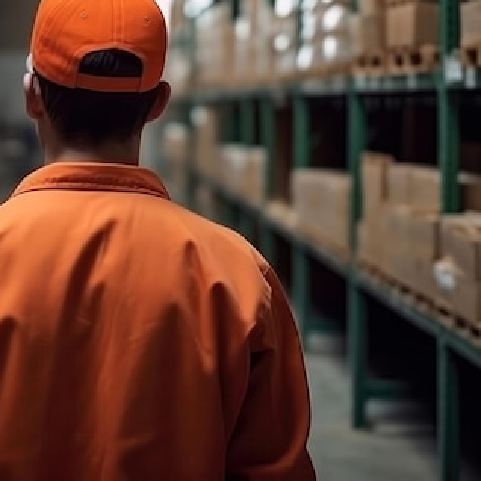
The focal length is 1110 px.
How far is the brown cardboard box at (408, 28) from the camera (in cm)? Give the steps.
Endpoints: (384, 25), (438, 25)
Real span ~ 23.9 cm
Span in pixels = 438 - 384 = 54 px
Distance from the camera = focal length * real span / span in pixels = 1110 * 23.9 / 54 = 491.3 cm
